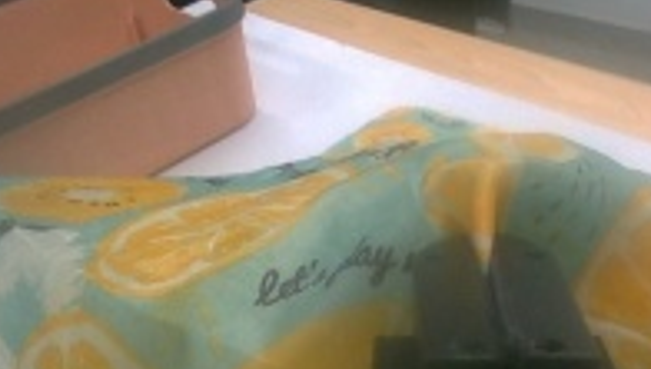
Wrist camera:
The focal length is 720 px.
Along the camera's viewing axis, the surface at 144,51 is 45.5 centimeters out.
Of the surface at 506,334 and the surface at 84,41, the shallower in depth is the surface at 506,334.
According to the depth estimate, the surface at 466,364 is 7.7 centimeters from the camera.
